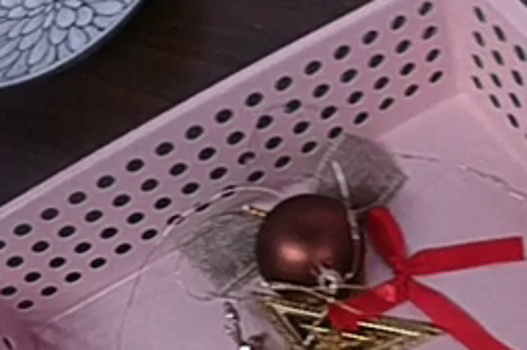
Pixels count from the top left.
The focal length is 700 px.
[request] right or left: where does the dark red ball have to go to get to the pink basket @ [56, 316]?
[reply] left
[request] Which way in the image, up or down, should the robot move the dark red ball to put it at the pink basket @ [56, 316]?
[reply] down
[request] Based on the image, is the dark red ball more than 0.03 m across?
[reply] yep
